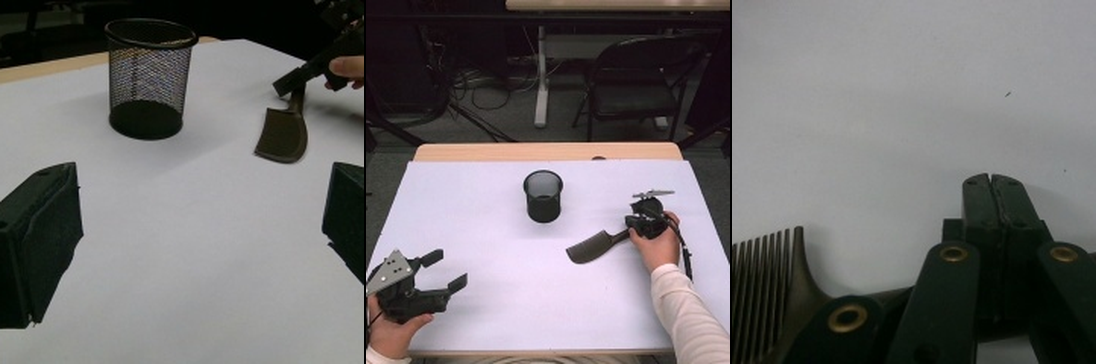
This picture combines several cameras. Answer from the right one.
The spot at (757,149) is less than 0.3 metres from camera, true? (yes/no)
Yes.
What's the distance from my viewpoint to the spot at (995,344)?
0.080 metres.
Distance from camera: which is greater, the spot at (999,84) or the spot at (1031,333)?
The spot at (999,84).
